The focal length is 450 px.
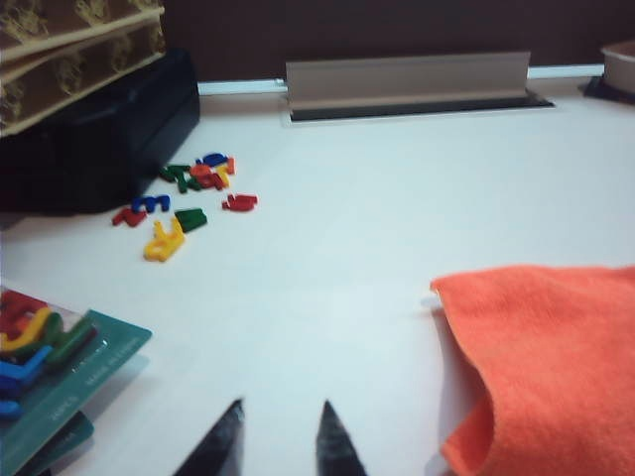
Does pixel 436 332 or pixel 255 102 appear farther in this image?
pixel 255 102

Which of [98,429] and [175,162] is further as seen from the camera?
[175,162]

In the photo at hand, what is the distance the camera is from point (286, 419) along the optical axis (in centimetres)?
23.6

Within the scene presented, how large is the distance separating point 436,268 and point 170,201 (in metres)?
0.25

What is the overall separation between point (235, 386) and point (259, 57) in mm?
547

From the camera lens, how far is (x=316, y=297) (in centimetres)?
31.4

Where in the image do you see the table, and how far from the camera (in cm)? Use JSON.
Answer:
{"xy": [328, 297], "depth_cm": 31.4}

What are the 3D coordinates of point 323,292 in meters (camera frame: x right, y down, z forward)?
(-0.001, 0.038, 0.319)

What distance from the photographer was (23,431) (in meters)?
0.20

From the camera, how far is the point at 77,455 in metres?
0.22

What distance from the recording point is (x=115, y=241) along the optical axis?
1.232 feet

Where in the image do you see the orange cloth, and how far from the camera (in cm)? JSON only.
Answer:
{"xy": [546, 368], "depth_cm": 20.7}

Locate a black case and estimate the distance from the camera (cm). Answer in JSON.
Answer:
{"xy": [99, 138], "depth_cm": 37.9}

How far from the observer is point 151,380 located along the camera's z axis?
0.849 feet

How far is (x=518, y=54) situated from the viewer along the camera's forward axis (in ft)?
2.19

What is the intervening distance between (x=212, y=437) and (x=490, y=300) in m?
0.23

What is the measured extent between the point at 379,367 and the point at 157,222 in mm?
233

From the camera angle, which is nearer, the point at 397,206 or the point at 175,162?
the point at 397,206

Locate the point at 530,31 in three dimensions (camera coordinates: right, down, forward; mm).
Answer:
(312, -318, 691)

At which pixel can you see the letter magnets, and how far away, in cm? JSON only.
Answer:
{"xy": [190, 219], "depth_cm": 39.1}

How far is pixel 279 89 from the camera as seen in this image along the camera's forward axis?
2.298 feet
